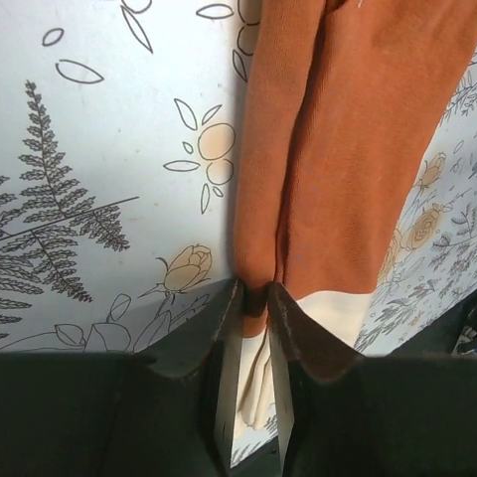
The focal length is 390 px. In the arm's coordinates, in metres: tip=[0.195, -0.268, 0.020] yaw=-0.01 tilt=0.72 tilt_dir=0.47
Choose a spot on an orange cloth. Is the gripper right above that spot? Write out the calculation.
Orange cloth: pixel (355, 79)
Where the gripper would land: (253, 289)
Offset right in the image: about 0.034 m
Offset up in the image: about 0.072 m
Image right, in the arm's axes = (cos(yaw), sin(yaw)) = (cos(-0.01), sin(-0.01)) = (1.000, -0.010)
Image up, in the arm's axes = (-sin(yaw), cos(yaw)) = (0.010, 1.000)
Move = offset right * image right + offset up * image up = 0.034 * (1.000, -0.010) + 0.072 * (0.010, 1.000) = (0.035, 0.072) m
Target = tip + move = (0.195, -0.268) + (0.035, 0.072) = (0.230, -0.196) m
Distance to move = sqrt(0.035^2 + 0.072^2) = 0.080 m
Lined up (within 0.02 m)? 0.080 >= 0.02, so no
